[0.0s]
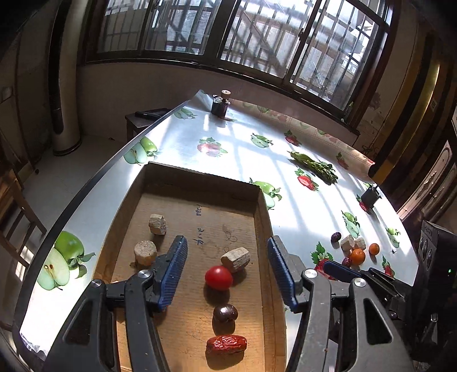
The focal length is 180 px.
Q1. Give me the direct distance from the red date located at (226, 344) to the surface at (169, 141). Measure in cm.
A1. 40.5 cm

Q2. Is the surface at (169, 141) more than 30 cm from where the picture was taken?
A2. yes

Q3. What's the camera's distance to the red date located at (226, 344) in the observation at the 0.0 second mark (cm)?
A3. 12.8 cm

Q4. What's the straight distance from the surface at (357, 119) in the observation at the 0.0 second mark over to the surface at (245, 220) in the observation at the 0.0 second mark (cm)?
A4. 148.5 cm

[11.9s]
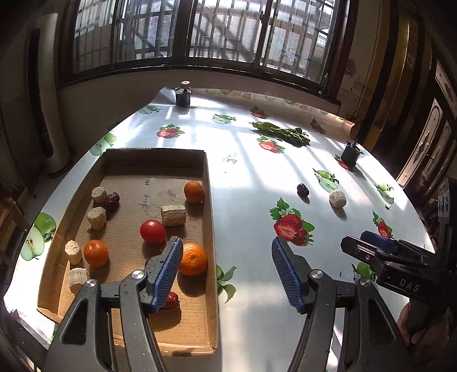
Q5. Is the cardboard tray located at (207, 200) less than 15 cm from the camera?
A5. no

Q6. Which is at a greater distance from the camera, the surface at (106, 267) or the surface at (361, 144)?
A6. the surface at (361, 144)

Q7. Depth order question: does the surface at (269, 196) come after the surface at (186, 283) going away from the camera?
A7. yes

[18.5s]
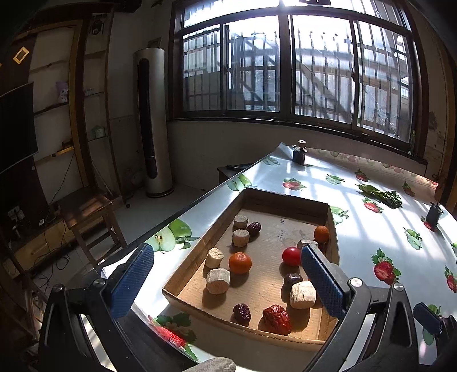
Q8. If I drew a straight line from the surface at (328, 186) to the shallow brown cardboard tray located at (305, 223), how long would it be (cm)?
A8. 25.2 cm

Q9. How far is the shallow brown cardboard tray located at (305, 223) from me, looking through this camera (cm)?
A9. 34.0 cm

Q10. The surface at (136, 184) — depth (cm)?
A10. 191.0 cm

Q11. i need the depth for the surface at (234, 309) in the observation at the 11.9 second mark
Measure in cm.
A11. 16.1 cm

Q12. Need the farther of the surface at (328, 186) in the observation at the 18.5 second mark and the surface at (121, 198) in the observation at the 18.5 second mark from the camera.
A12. the surface at (121, 198) in the observation at the 18.5 second mark

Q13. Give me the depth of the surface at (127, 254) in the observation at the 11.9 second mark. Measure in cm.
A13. 18.2 cm

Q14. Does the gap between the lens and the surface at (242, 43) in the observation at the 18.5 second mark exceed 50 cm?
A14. yes

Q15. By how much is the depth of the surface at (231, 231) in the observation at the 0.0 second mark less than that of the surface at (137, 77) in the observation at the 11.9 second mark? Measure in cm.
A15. 75.6 cm

